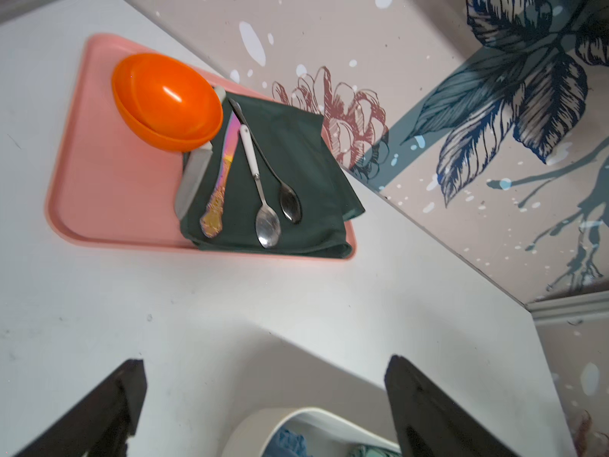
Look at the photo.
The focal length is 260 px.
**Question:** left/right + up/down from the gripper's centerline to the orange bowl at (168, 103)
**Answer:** Left by 4.4 in, then up by 2.8 in.

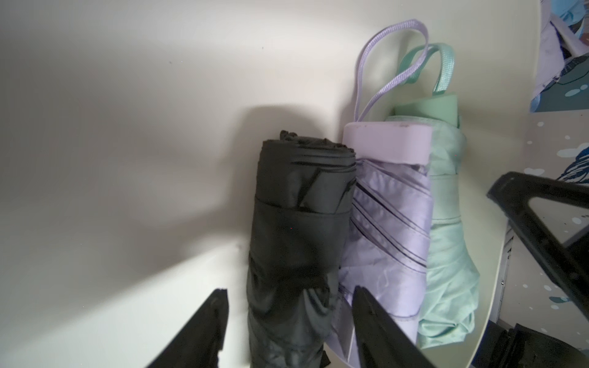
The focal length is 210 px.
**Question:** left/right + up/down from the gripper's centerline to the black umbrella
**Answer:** Right by 0.3 in, then up by 1.8 in.

